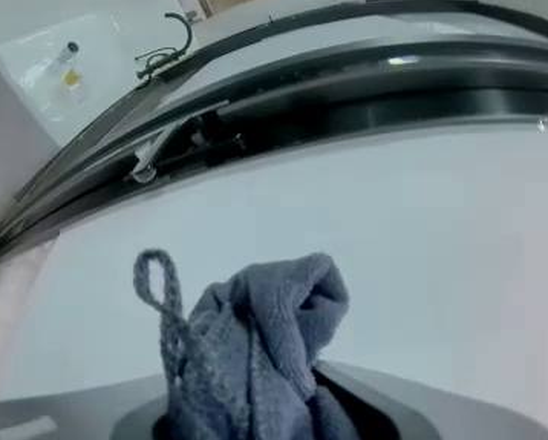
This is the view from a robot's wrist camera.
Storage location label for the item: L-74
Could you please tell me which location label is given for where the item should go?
Location L-74

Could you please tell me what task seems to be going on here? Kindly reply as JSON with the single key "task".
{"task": "wiping a smooth white surface"}

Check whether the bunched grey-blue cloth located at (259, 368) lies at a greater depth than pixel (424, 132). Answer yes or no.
no

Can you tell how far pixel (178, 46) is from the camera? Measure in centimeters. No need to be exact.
125 centimetres.

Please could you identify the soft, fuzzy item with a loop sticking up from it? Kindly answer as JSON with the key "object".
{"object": "cloth"}

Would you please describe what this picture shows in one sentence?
A gripper holds a bunched grey-blue cloth in front of a smooth white surface, with curved dark rails beyond it and a white basin-like area at the upper left.

